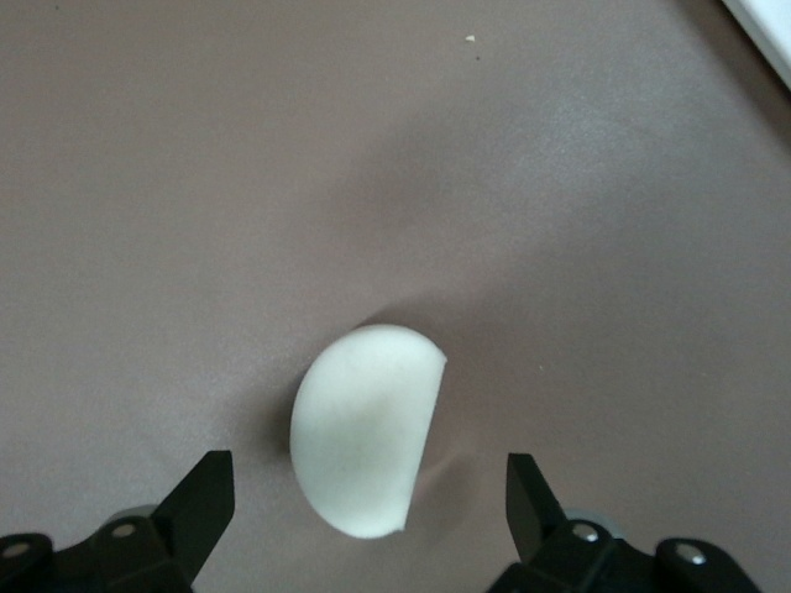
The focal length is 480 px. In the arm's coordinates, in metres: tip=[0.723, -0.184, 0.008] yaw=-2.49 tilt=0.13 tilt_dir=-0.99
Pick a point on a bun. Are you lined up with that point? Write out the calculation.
Bun: at (365, 428)
Where the gripper would land: (369, 482)
Error right in the picture ~ 0.000 m
Error up in the picture ~ 0.023 m
Picture right, in the arm's axes = (cos(yaw), sin(yaw)) = (cos(-2.49), sin(-2.49)) = (-0.795, -0.606)
Picture up, in the arm's axes = (-sin(yaw), cos(yaw)) = (0.606, -0.795)
Move = error right * picture right + error up * picture up = 0.000 * (-0.795, -0.606) + 0.023 * (0.606, -0.795) = (0.014, -0.018) m
New position = tip + move = (0.723, -0.184) + (0.014, -0.018) = (0.737, -0.202) m
Length of the move = sqrt(0.014**2 + (-0.018)**2) = 0.023 m
Lined up (within 0.02 m)? 0.023 >= 0.02, so no
